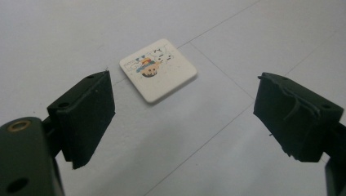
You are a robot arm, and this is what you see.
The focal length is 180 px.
**what is distance of the card at [158, 69] to the camera
In inches, please.**
6.6

**Estimate the real-world distance between the card at [158, 69] and the spot at [256, 130]. In inches, please.**
3.9

**What distance is there between the spot at [218, 54] and the spot at [225, 56]? In inches, please.**
0.3

**Is the camera more than 3.2in away from the spot at [132, 78]?**
yep

**What's the spatial distance between the spot at [236, 130] and the spot at [267, 151]? In inches, please.**
1.1

**I'd like the distance from the camera to the spot at [266, 185]. In inches, please.**
4.9

**Compared to the spot at [236, 130], how much farther from the lens is the spot at [218, 54]? In inches, please.**
1.5

**If I drew a straight line from the spot at [266, 185] to the spot at [132, 78], how long would it be? In inches, please.**
5.4

